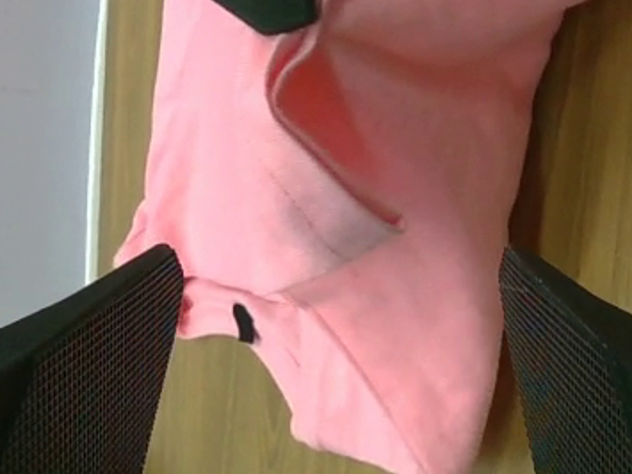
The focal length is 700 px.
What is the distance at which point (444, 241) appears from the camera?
0.198 metres

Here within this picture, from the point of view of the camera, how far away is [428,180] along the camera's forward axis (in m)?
0.189

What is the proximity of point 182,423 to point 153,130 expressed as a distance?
200 mm

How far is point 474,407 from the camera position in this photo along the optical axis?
224 mm

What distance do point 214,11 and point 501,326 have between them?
269 mm

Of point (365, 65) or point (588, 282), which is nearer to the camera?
point (365, 65)

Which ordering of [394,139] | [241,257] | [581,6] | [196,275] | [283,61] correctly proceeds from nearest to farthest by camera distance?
[283,61] < [394,139] < [581,6] < [241,257] < [196,275]

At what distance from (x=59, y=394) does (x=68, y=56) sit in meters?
0.590

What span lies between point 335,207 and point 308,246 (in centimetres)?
1.3

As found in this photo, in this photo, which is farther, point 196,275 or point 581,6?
point 196,275

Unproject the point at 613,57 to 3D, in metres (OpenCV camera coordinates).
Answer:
(0.091, -0.055, 0.203)

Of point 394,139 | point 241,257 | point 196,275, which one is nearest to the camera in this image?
point 394,139

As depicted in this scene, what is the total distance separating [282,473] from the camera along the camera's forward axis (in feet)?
1.263

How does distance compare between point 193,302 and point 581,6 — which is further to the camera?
point 193,302

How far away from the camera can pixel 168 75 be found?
458mm

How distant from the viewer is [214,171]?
418 millimetres

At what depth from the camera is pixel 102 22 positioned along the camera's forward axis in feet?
2.049

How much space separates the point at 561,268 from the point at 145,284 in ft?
0.481

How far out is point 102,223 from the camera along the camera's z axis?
0.618 metres

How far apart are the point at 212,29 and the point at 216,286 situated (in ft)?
0.496

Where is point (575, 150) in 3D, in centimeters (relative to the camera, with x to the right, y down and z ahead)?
(8.4, -2.8, 21.7)

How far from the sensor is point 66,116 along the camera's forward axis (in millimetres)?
639

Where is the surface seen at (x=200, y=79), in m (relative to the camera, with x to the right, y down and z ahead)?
(-0.070, -0.096, 0.424)
